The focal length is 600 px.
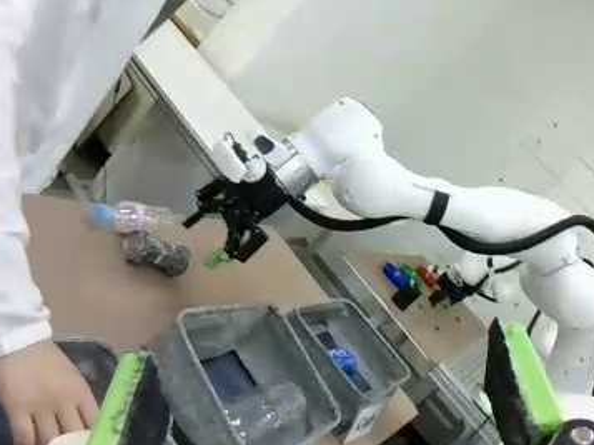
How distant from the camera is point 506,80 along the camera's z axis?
11.639 feet

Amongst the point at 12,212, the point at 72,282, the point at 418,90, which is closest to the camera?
the point at 12,212

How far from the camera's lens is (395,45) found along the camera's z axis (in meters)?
2.89

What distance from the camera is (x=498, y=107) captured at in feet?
11.73

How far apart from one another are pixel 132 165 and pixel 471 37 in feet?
6.82

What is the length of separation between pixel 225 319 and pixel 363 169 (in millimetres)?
289

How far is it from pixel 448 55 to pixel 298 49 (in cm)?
128.8

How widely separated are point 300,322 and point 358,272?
1256mm

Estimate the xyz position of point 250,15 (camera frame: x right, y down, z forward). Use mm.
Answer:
(-183, -809, 2274)

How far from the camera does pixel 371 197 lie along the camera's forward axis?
2.770 ft

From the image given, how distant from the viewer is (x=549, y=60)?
134.69 inches

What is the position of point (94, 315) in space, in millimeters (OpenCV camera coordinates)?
(-279, 130, 795)

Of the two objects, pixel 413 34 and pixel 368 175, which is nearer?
pixel 368 175

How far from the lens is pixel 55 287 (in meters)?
0.77

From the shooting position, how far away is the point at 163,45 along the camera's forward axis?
6.767ft

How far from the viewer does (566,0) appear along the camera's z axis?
3350mm

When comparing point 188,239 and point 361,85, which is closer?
point 188,239

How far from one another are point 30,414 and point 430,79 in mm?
3334

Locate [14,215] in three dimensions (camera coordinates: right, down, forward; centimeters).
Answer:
(-25.1, -0.4, 49.7)

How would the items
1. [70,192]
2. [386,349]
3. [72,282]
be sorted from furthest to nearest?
[70,192] > [386,349] > [72,282]

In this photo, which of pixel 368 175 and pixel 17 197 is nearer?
pixel 17 197

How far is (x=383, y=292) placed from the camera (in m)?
2.31

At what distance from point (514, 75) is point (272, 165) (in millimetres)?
3091
